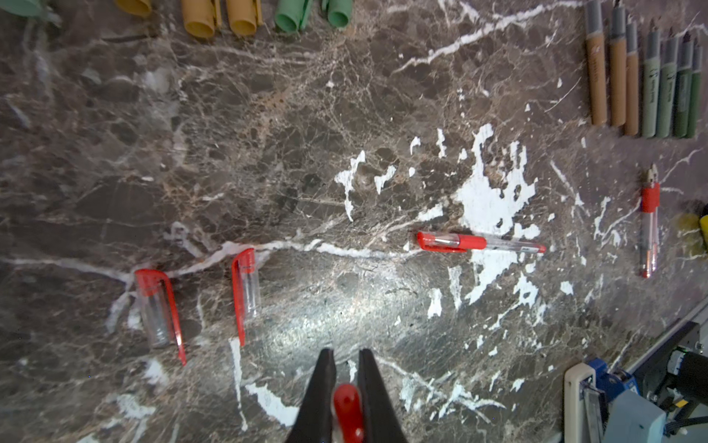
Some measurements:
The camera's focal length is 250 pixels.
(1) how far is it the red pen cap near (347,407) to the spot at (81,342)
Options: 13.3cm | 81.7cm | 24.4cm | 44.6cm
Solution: 13.3cm
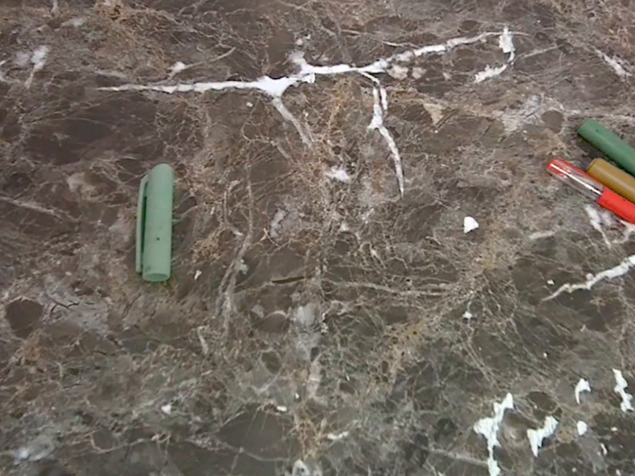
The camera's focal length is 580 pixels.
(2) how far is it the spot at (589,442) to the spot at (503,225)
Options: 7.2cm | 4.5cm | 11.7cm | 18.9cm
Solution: 11.7cm
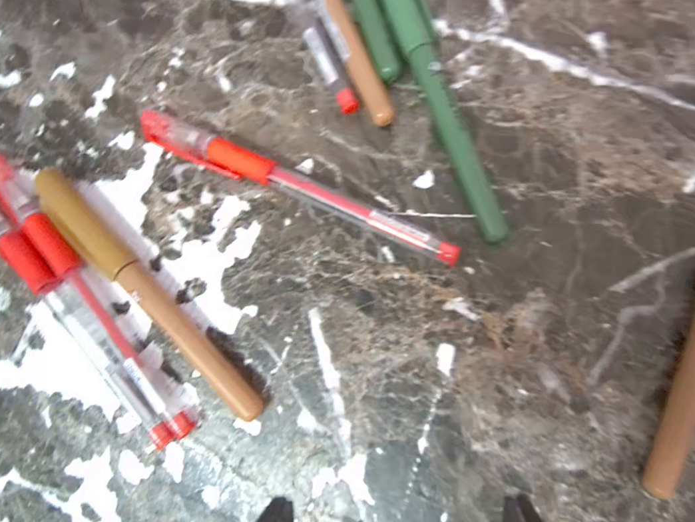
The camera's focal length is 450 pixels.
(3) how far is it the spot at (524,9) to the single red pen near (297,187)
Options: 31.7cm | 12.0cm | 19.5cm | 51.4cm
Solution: 12.0cm
